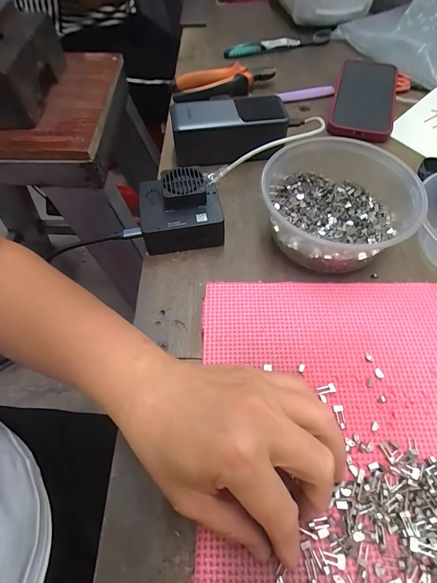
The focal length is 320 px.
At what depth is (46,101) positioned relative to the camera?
527mm

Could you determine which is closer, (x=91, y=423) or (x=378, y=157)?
(x=378, y=157)

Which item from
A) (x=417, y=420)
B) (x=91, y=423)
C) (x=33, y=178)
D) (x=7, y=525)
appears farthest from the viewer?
(x=33, y=178)

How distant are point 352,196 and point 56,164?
16.60 inches

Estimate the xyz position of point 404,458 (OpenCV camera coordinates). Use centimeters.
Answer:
(12.1, 10.8, 21.1)

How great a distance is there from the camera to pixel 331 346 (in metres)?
0.25

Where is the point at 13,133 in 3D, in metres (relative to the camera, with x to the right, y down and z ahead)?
(-0.304, -0.235, 0.482)

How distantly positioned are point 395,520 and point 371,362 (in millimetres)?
98

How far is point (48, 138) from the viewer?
47.9 centimetres

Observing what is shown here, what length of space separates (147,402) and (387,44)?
627 mm

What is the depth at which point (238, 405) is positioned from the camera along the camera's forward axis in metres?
0.17

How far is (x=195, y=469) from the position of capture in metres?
0.16

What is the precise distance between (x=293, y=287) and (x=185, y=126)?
0.21 meters

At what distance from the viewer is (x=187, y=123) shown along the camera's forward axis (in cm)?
35.4

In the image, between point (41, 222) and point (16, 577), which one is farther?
point (41, 222)

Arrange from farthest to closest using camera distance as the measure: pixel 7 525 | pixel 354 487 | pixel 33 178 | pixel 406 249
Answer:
pixel 33 178, pixel 406 249, pixel 7 525, pixel 354 487

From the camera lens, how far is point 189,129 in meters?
0.35

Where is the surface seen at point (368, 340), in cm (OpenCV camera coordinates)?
(11.8, 3.9, 25.5)

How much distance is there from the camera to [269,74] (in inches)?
19.11

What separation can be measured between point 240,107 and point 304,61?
24.3 cm

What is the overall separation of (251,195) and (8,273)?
0.26 metres

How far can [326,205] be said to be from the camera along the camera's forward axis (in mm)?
333

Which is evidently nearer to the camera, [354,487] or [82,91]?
[354,487]
